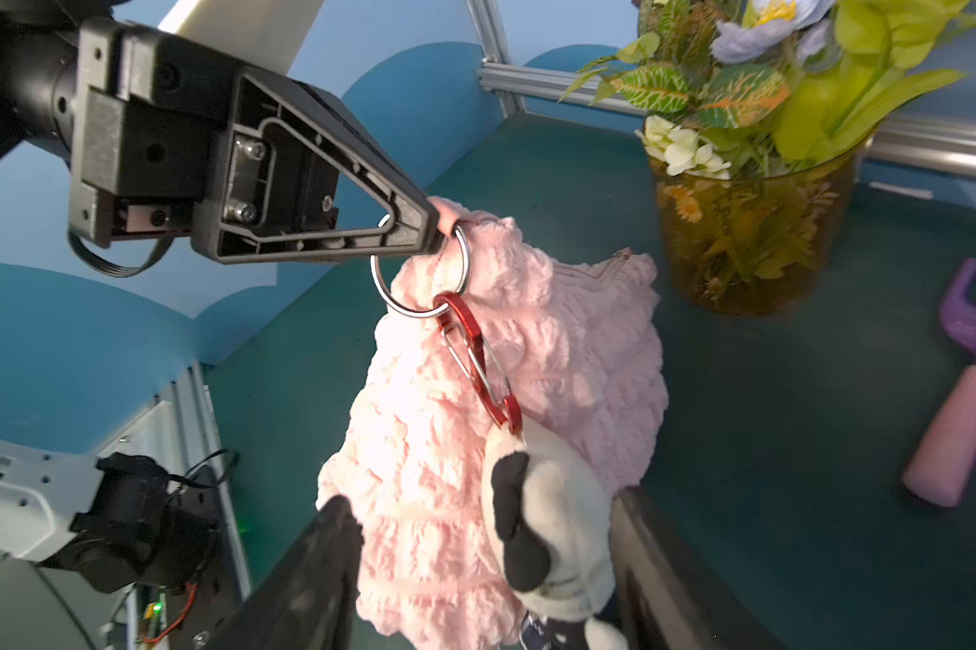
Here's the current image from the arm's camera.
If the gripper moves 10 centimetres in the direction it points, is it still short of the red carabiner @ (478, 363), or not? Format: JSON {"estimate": false}
